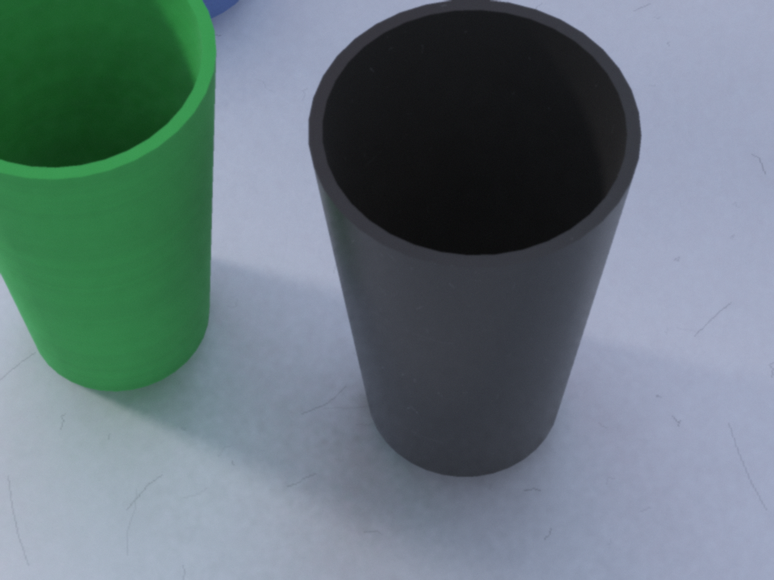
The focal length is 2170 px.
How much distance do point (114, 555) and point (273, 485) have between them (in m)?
0.042

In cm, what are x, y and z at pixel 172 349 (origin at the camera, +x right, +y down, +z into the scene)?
(-5.3, 1.5, 54.1)

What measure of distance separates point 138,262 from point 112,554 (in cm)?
7.8

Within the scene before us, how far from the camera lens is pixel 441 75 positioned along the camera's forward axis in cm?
48.7

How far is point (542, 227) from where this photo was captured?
518 mm

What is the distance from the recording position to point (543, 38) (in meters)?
0.472

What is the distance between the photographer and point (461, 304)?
0.451 meters

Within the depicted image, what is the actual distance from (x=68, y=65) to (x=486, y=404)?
0.421ft

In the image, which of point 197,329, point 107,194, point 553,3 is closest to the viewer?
point 107,194

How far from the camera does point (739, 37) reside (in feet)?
1.998

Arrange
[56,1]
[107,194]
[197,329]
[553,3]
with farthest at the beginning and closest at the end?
1. [553,3]
2. [197,329]
3. [56,1]
4. [107,194]

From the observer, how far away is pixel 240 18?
61.4cm

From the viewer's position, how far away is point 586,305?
0.481 meters

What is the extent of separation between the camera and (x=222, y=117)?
0.596m

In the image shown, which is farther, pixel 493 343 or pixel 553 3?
pixel 553 3

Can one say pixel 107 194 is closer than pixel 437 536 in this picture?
Yes

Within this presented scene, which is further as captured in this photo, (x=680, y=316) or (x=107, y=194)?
(x=680, y=316)

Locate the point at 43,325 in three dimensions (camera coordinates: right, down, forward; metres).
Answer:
(-0.083, 0.009, 0.525)

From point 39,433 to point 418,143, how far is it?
12.5 cm

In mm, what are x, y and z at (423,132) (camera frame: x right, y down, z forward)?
(8, -36, 500)

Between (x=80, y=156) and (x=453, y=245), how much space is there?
96mm

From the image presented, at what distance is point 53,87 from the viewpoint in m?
0.520
